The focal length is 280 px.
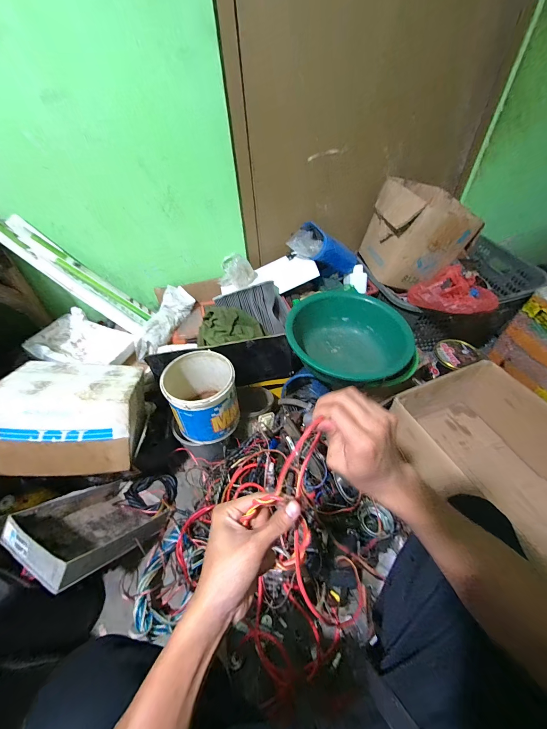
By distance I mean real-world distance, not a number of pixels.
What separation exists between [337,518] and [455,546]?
452 mm

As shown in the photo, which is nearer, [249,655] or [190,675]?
[190,675]

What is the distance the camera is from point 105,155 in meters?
0.749

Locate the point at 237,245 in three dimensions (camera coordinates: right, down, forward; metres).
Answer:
(-0.127, -0.418, 0.984)

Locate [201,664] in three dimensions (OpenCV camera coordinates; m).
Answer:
(-0.063, 0.264, 0.246)

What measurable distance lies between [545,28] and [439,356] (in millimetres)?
963

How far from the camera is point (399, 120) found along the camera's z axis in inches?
34.44

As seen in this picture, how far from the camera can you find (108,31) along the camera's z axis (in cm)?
61.0

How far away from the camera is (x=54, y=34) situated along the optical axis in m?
0.599

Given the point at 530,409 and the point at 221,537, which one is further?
the point at 530,409

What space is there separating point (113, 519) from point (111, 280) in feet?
2.418

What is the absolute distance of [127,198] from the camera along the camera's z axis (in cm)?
81.7

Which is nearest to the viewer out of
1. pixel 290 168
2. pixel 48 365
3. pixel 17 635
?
pixel 17 635

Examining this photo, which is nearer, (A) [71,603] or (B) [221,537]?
(B) [221,537]

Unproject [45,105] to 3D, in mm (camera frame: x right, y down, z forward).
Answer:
(-542, -613, 664)

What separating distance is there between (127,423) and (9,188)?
692 mm

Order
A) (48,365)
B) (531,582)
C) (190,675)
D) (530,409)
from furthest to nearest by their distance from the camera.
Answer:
(530,409)
(48,365)
(531,582)
(190,675)

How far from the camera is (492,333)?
43.09 inches

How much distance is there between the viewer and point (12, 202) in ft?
2.444

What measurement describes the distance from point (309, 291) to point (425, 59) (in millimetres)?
708

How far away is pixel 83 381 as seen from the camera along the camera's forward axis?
65.1 centimetres

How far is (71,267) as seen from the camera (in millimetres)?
813

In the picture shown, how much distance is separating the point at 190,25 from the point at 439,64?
2.306 feet
